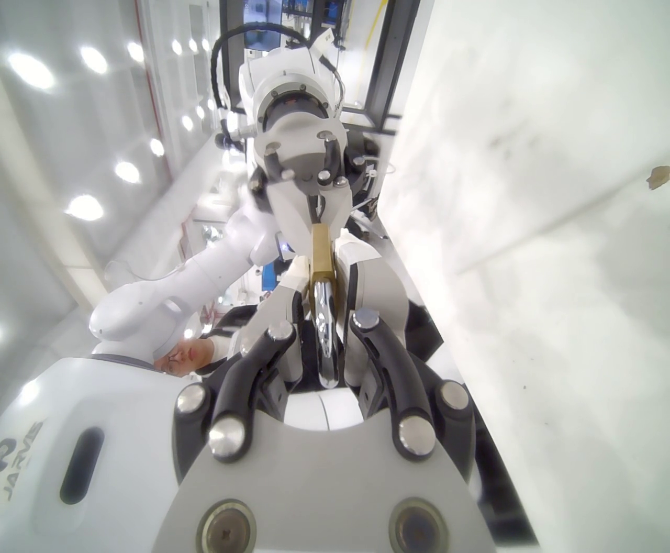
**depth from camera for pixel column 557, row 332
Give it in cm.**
18.5 centimeters

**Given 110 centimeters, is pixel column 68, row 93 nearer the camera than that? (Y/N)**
N

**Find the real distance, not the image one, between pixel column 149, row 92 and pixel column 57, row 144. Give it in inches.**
67.7 inches

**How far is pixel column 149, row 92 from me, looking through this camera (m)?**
3.573 meters

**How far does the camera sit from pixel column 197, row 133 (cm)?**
481.9 centimeters

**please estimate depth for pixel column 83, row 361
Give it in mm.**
310 millimeters

